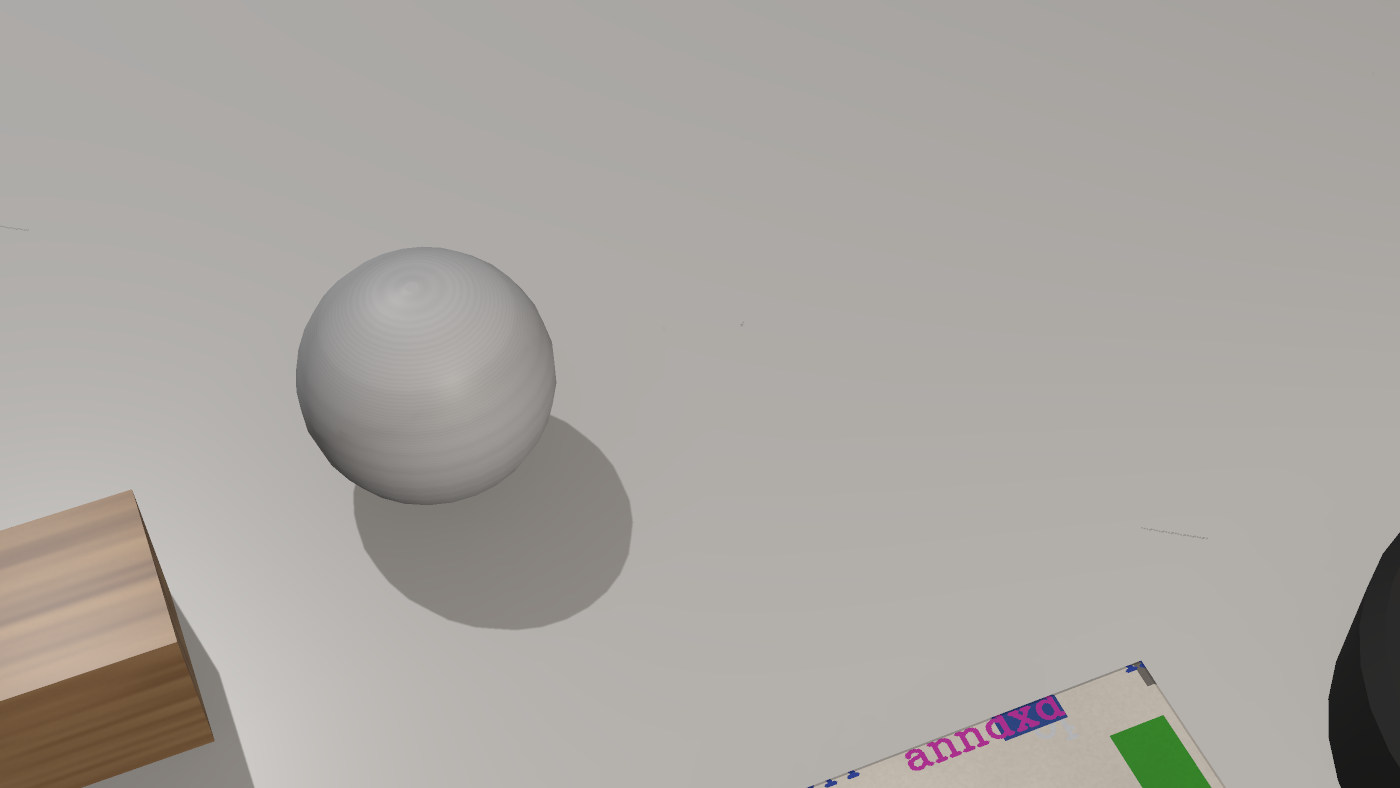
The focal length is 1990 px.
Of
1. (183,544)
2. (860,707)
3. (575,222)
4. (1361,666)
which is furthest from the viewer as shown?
(575,222)

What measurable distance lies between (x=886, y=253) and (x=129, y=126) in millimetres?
207

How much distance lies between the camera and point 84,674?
14.98 inches

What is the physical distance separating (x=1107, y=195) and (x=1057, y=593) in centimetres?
12.8

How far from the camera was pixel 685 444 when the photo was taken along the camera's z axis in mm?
463

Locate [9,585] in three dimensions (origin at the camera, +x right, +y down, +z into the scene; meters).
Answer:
(-0.136, 0.038, 0.394)

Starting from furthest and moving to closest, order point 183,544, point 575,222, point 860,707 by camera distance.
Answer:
point 575,222 → point 183,544 → point 860,707

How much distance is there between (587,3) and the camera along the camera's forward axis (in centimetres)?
56.9

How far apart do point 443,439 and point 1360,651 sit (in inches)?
7.41

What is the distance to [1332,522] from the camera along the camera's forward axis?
0.446 meters

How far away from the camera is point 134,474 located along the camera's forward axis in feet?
1.505

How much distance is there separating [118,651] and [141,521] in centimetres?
3.1

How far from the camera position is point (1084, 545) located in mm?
442

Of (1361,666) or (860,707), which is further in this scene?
(860,707)

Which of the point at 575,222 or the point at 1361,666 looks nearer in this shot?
the point at 1361,666

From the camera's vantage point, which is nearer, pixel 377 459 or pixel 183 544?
pixel 377 459

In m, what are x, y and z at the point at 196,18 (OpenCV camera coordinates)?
(-0.143, -0.107, 0.567)

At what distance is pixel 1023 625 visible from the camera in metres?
0.429

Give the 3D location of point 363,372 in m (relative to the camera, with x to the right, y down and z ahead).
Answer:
(-0.070, -0.004, 0.413)

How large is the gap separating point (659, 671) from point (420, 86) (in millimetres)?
201

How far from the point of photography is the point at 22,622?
388 mm

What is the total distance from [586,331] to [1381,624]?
19.8 cm

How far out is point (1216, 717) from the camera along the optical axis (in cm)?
41.3
